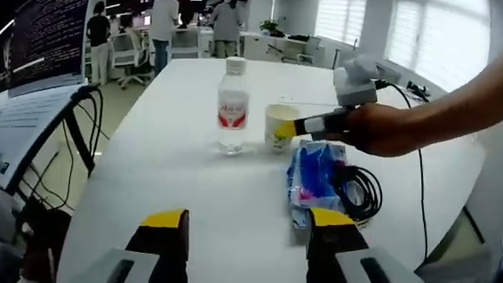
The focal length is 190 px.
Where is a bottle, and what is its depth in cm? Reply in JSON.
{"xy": [234, 91], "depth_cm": 29.6}
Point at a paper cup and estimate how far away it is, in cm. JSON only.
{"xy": [279, 113], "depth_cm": 35.1}
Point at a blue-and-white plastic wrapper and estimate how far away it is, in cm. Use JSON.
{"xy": [315, 159], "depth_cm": 31.8}
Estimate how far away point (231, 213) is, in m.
0.253
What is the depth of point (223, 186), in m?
0.293
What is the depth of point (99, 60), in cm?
231.7
